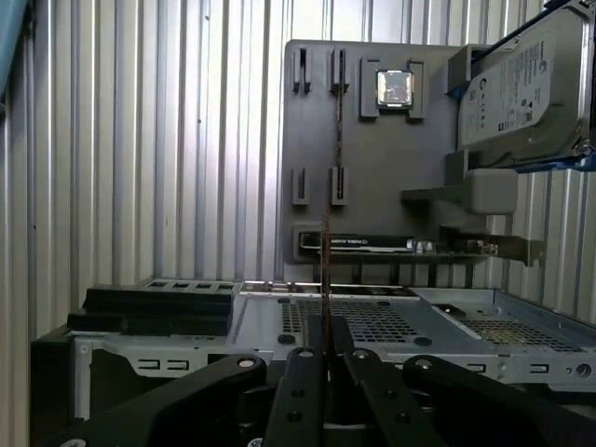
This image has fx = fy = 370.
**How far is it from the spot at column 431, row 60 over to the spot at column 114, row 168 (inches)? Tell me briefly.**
Somewhere around 12.8 inches.

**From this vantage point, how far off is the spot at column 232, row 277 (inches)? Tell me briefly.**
It's roughly 14.3 inches from the lens.

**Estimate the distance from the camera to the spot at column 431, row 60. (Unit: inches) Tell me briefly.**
14.0 inches or so.

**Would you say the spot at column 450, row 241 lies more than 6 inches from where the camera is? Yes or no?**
yes

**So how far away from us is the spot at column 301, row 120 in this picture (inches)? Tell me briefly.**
Roughly 13.8 inches from the viewpoint.

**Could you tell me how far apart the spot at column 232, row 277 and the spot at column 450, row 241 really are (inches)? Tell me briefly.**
8.4 inches

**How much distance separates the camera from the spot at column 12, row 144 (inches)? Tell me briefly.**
That's 13.5 inches.

